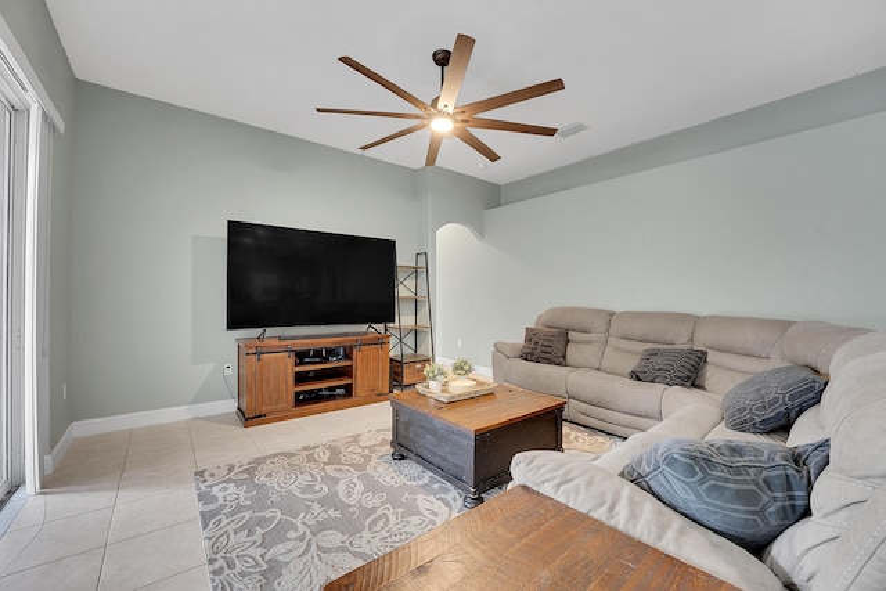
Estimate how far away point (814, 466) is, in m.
0.964
